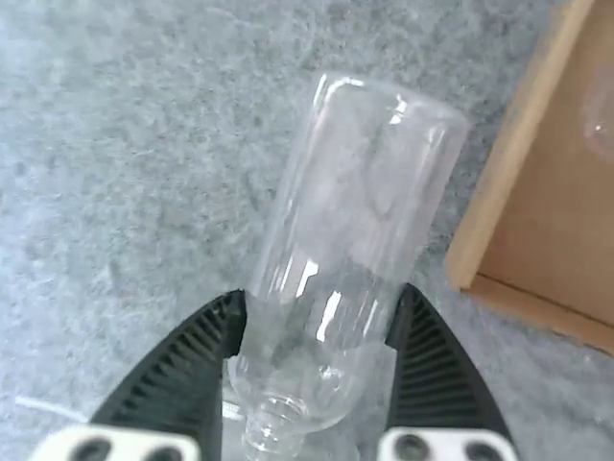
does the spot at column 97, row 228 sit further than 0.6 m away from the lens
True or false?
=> false
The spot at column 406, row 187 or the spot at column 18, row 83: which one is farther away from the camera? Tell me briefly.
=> My answer is the spot at column 18, row 83.
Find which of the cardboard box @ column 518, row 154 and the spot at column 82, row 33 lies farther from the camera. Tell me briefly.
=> The spot at column 82, row 33 is more distant.
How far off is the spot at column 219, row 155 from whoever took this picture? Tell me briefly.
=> Maybe 0.212 m.
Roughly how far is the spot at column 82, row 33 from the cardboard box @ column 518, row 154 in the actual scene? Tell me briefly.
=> I get 0.224 m.
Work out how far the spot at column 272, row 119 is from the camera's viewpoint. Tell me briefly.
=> 0.204 m or so.
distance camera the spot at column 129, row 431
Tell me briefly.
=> It's about 0.077 m away.
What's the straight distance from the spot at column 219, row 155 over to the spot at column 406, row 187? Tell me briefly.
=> Roughly 0.108 m in a straight line.
